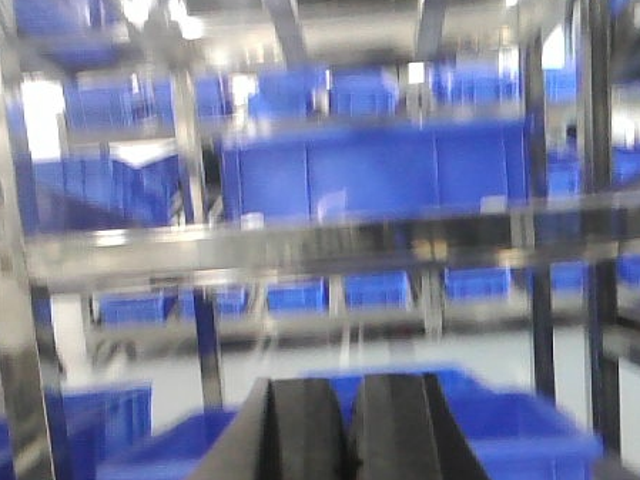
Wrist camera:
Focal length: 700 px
Find the depth of the surface at (10, 57). Answer: The depth of the surface at (10, 57) is 65.3 cm.
Compare the surface at (183, 422) with the surface at (148, 214): which one is closer to the camera? Answer: Between the surface at (183, 422) and the surface at (148, 214), the lens is nearest to the surface at (183, 422).
In this picture, how far from the camera is the surface at (364, 244)? Answer: The depth at the surface at (364, 244) is 60.7 cm.
For this image, determine the depth of the surface at (183, 89). Answer: The surface at (183, 89) appears at a camera distance of 119.1 cm.
Would you say the surface at (453, 429) sits under 4 cm away from the camera? (yes/no) Answer: no
camera to the surface at (103, 181) distance pls Answer: The distance between the lens and the surface at (103, 181) is 106.2 cm.
How far does the surface at (453, 429) sit from the surface at (364, 244)? Answer: The distance of the surface at (364, 244) from the surface at (453, 429) is about 51.0 cm.
